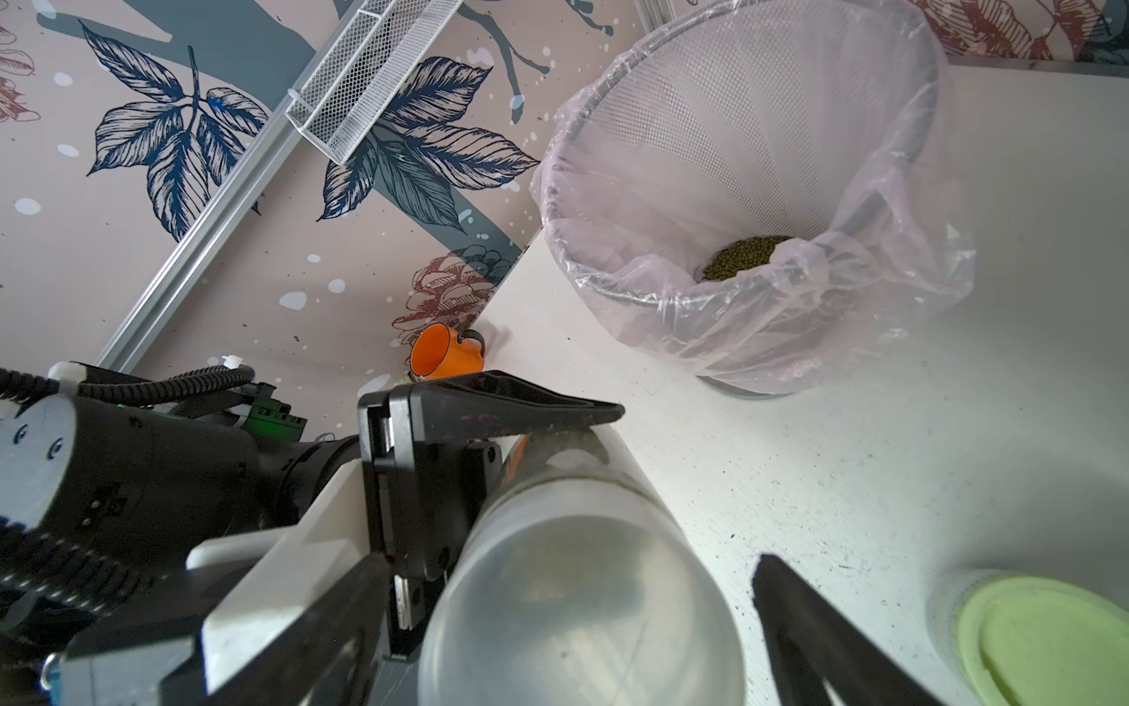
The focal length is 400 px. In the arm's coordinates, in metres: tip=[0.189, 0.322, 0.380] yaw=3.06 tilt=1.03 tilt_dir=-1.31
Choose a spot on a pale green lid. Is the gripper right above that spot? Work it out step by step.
Pale green lid: at (1021, 638)
Going straight down, the gripper lands at: (569, 574)
Offset right in the picture ≈ 0.136 m
Offset up in the picture ≈ -0.026 m
Picture right, in the arm's axes = (cos(yaw), sin(yaw)) = (cos(3.06), sin(3.06)) = (-0.997, 0.082)
Picture up, in the arm's axes = (-sin(yaw), cos(yaw)) = (-0.082, -0.997)
Move = offset right × picture right + offset up × picture up = 0.136 × (-0.997, 0.082) + (-0.026) × (-0.082, -0.997) = (-0.133, 0.037) m
New position = tip + move = (0.189, 0.322) + (-0.133, 0.037) = (0.056, 0.359) m
Length of the move = √((-0.133)² + 0.037²) = 0.138 m
Lined up (within 0.02 m)? 0.138 ≥ 0.02, so no
